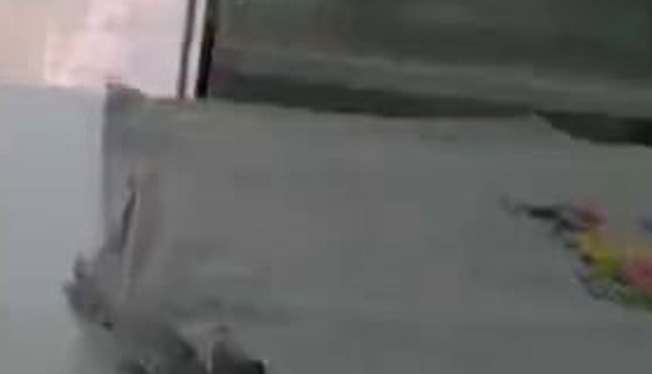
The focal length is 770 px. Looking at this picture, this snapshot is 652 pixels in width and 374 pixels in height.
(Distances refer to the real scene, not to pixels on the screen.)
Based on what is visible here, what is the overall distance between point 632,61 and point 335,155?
113.9 cm

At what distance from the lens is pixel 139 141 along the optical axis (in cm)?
51.4

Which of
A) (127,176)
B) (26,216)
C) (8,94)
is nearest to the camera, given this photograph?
(26,216)

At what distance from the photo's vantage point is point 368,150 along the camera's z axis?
1.904 ft

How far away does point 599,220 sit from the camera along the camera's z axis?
1.741ft

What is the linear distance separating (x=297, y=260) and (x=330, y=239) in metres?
0.035

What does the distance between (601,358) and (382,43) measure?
1.020 meters

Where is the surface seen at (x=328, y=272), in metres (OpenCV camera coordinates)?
(-0.001, 0.042, 0.389)

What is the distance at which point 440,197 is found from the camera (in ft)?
1.705

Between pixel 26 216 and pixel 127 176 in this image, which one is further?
pixel 127 176

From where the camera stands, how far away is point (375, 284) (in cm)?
38.9

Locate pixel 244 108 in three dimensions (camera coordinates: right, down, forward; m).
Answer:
(-0.068, -0.063, 0.626)

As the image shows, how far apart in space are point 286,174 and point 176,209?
0.104m

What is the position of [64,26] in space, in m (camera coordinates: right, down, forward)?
(-0.585, -0.360, 1.652)

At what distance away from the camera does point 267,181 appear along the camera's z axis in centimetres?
49.0

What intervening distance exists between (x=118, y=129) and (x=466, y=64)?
86.7 centimetres

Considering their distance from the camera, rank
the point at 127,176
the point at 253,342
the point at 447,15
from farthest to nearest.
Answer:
the point at 447,15 → the point at 127,176 → the point at 253,342

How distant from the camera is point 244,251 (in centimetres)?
39.2

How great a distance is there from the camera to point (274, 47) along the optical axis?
1.198 metres

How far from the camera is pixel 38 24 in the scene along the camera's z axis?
164.4 centimetres

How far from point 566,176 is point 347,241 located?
24.5 centimetres

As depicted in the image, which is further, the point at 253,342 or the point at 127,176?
the point at 127,176

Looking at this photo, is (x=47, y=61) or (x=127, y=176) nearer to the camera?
(x=127, y=176)
